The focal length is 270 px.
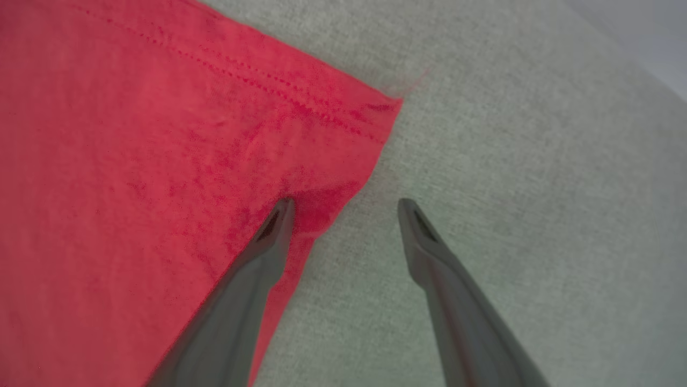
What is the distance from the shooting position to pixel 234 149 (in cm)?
9.6

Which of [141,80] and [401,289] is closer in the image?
[141,80]

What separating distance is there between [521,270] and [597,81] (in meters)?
0.099

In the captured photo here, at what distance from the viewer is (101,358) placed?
0.100 m

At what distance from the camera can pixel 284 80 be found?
94 millimetres

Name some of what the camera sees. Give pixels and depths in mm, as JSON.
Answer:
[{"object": "red cloth", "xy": [134, 188], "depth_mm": 94}]

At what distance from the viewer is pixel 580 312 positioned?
0.449 feet

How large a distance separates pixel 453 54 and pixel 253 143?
0.287 ft

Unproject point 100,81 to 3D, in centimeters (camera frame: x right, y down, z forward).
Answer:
(-8.4, -3.8, 8.7)

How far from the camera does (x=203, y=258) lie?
0.100 meters

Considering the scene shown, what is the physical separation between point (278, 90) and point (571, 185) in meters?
0.141

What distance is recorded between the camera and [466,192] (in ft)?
0.372

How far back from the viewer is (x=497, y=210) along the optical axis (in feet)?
0.385

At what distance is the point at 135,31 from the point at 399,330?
0.157 meters

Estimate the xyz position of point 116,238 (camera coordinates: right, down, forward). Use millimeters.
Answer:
(-85, 18, 96)

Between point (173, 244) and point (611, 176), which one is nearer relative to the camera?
point (173, 244)

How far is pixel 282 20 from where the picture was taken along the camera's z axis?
0.306 ft

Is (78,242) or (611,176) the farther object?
(611,176)
